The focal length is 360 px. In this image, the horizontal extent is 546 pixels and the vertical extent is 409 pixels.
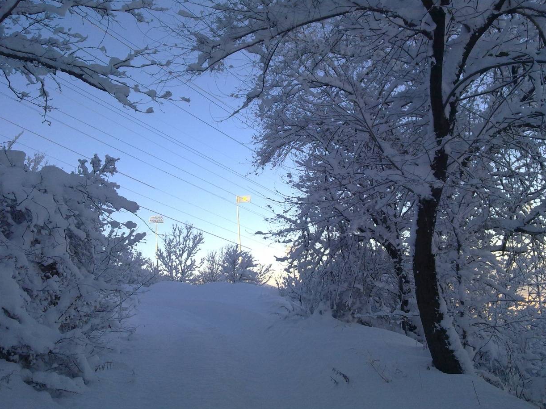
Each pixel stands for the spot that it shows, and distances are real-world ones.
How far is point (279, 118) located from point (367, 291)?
3.87 meters

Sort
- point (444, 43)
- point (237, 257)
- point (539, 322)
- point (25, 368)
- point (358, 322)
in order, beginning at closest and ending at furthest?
point (25, 368)
point (444, 43)
point (539, 322)
point (358, 322)
point (237, 257)

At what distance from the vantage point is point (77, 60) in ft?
14.3

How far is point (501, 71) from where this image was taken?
183 inches

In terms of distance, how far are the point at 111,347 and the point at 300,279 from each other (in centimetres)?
480

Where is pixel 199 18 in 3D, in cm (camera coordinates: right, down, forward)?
(-83, -209, 409)

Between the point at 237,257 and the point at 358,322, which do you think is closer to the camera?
the point at 358,322

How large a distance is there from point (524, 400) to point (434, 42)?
13.4 ft

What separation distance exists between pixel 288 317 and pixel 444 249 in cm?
436

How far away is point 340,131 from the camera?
5.75 meters

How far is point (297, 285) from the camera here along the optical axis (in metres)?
9.07

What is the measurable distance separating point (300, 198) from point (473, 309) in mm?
3407

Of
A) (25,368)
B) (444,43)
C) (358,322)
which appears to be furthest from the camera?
(358,322)

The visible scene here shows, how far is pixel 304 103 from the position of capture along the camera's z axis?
582 centimetres

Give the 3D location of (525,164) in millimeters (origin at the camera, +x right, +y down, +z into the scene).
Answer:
(3122, -500, 4429)

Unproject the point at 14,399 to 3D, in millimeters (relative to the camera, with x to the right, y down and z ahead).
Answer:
(-2233, 1693, 3160)

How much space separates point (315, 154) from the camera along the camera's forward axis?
511 centimetres

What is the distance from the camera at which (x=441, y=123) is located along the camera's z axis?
418cm

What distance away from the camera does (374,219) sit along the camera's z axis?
6.82 meters

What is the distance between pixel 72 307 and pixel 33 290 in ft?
1.43

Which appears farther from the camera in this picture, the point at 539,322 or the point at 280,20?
the point at 539,322

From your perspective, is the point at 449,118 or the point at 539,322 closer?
the point at 449,118

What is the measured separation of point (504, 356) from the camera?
5209 mm
